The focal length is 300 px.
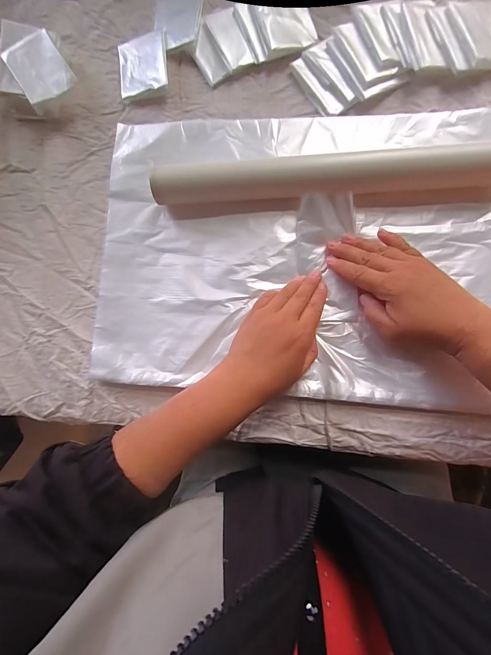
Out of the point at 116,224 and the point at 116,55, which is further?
the point at 116,55

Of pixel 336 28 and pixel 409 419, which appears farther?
pixel 336 28

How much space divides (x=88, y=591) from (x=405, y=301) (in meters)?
0.30

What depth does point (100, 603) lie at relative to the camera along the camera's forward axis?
166 millimetres

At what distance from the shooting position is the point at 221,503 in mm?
241

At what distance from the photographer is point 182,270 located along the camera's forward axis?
1.123 ft

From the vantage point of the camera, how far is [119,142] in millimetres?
361

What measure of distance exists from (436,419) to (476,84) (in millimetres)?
367

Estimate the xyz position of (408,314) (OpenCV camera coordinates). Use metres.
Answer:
(0.145, -0.011, 0.264)

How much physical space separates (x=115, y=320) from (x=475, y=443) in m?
0.40

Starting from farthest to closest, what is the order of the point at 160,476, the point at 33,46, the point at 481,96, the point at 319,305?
the point at 33,46
the point at 481,96
the point at 319,305
the point at 160,476

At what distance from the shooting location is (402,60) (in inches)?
13.03

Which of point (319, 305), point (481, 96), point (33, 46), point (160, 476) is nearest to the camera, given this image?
point (160, 476)

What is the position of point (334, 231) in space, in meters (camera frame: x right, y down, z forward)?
(0.095, -0.104, 0.319)

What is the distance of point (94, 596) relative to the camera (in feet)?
0.55

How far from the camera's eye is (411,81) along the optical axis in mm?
337

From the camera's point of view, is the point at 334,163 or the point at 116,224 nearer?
the point at 334,163

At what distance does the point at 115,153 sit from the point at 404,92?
34.4 cm

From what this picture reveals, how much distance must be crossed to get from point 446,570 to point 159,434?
0.20m

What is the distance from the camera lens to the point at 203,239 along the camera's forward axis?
1.126ft

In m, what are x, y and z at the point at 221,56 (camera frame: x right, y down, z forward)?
(-0.029, -0.332, 0.364)

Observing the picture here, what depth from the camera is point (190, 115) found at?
37.3 cm

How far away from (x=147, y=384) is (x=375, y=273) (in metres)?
0.26
